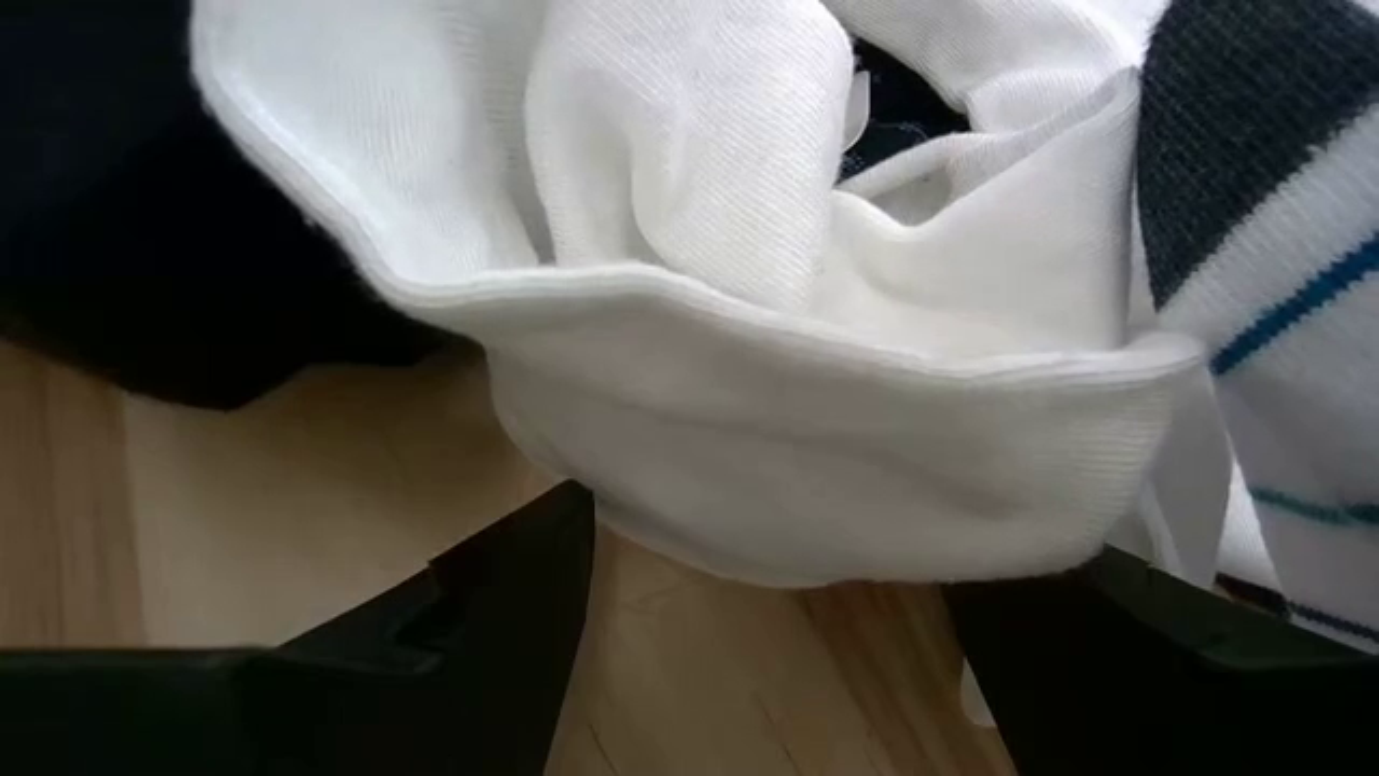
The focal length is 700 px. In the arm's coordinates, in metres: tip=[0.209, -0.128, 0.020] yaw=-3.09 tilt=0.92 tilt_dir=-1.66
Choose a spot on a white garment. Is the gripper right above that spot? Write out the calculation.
White garment: pixel (841, 389)
Spot straight below the gripper: (760, 516)
Offset right in the image ~ -0.004 m
Offset up in the image ~ -0.006 m (measured in the arm's xy plane; from this camera angle, the point appears above the landing spot)
Image right, in the arm's axes = (cos(yaw), sin(yaw)) = (cos(-3.09), sin(-3.09)) = (-0.999, -0.052)
Image up, in the arm's axes = (-sin(yaw), cos(yaw)) = (0.052, -0.999)
Move = offset right * image right + offset up * image up = -0.004 * (-0.999, -0.052) + (-0.006) * (0.052, -0.999) = (0.004, 0.006) m
New position = tip + move = (0.209, -0.128) + (0.004, 0.006) = (0.213, -0.122) m
Length of the move = sqrt(0.004**2 + 0.006**2) = 0.007 m
Lined up (within 0.02 m)? 0.007 < 0.02, so yes
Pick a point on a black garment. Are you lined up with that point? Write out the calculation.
Black garment: pixel (179, 287)
Spot straight below the gripper: (760, 516)
Offset right in the image ~ -0.079 m
Offset up in the image ~ 0.016 m
Image right, in the arm's axes = (cos(yaw), sin(yaw)) = (cos(-3.09), sin(-3.09)) = (-0.999, -0.052)
Image up, in the arm's axes = (-sin(yaw), cos(yaw)) = (0.052, -0.999)
Move = offset right * image right + offset up * image up = -0.079 * (-0.999, -0.052) + 0.016 * (0.052, -0.999) = (0.080, -0.012) m
New position = tip + move = (0.209, -0.128) + (0.080, -0.012) = (0.289, -0.140) m
Length of the move = sqrt(0.080**2 + (-0.012)**2) = 0.081 m
Lined up (within 0.02 m)? 0.081 >= 0.02, so no
